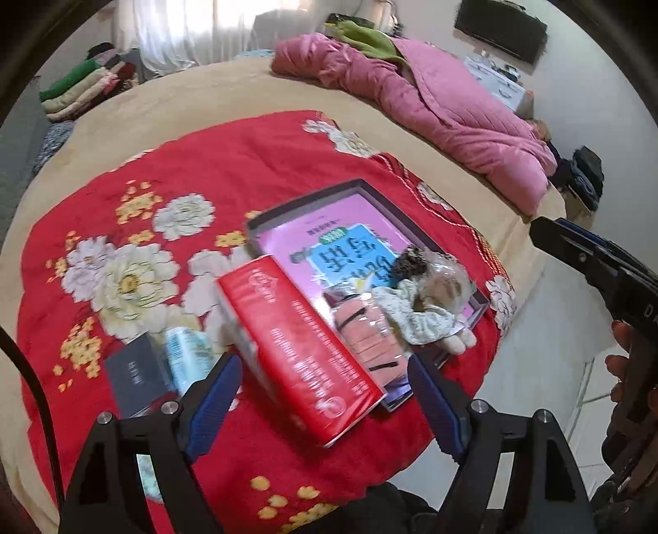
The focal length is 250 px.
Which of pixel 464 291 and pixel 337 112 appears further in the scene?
pixel 337 112

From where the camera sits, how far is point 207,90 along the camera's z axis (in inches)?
27.27

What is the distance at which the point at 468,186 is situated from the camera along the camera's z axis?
53.3 centimetres

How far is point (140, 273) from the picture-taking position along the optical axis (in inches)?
11.87

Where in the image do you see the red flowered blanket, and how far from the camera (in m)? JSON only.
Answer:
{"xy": [230, 164], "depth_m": 0.438}

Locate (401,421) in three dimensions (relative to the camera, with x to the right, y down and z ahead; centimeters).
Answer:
(8.7, 15.7, 25.8)

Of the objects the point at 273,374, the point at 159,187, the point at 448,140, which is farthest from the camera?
the point at 448,140

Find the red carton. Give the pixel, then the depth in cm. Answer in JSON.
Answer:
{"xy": [296, 345], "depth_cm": 20.6}

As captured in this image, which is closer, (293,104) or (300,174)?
(300,174)

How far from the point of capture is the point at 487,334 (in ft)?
1.084

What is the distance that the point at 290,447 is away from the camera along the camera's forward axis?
227 mm

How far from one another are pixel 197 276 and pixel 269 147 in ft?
1.057

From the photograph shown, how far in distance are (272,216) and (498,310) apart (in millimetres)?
395

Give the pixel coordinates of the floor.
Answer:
(547, 362)

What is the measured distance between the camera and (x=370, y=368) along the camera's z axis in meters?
0.235

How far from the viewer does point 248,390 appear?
0.258 m

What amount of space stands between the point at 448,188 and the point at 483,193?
0.406 feet

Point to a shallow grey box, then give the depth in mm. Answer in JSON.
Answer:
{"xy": [372, 193], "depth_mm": 415}

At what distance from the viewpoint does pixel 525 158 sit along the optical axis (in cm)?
45.1

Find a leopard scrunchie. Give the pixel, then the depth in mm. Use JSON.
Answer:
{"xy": [411, 263], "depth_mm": 306}

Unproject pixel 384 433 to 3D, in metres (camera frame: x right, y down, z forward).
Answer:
(0.066, 0.167, 0.249)

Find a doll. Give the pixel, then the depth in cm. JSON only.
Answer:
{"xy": [424, 316], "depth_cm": 26.0}

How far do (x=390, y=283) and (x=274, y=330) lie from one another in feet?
0.645
